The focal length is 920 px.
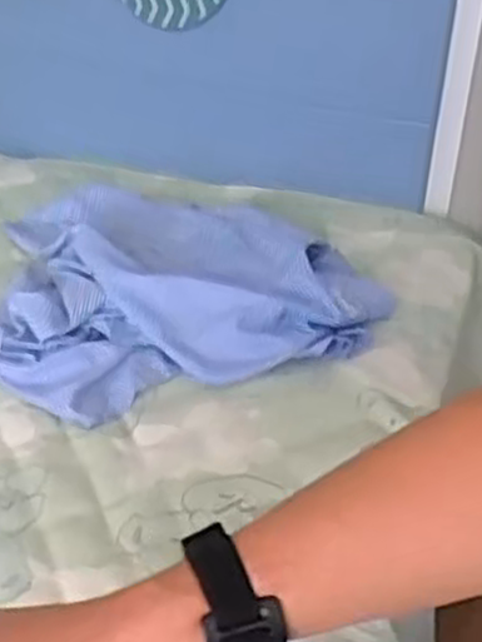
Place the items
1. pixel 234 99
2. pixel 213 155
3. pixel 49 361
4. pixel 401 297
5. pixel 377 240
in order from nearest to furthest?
1. pixel 49 361
2. pixel 401 297
3. pixel 377 240
4. pixel 234 99
5. pixel 213 155

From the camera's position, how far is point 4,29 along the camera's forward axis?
4.471 ft

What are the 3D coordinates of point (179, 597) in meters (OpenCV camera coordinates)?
(-0.027, 0.119, 0.406)

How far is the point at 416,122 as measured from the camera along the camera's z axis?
4.437 ft

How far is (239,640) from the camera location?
0.408 metres

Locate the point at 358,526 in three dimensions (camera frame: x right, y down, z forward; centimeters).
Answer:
(5.0, 8.7, 40.7)

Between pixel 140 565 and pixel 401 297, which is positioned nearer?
pixel 140 565

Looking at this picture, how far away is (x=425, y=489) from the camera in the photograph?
0.407m

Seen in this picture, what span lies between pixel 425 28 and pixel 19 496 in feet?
2.689

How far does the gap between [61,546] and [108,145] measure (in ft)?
3.013

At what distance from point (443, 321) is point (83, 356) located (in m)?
0.401

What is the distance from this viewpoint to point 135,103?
4.591 feet

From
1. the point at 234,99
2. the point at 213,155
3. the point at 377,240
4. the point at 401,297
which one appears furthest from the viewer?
the point at 213,155

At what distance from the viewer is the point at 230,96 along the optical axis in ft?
4.397

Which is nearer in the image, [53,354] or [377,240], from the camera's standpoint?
[53,354]

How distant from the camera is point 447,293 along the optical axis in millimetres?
1088

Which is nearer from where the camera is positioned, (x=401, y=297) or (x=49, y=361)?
(x=49, y=361)

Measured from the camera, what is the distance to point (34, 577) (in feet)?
2.293

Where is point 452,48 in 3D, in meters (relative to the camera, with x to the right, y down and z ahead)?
(0.292, -0.378, 1.279)

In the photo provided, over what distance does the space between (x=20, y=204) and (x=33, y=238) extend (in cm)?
11.6

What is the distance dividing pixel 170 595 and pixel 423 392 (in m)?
0.603

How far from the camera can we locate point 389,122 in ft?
4.510

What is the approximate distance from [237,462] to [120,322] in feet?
0.660
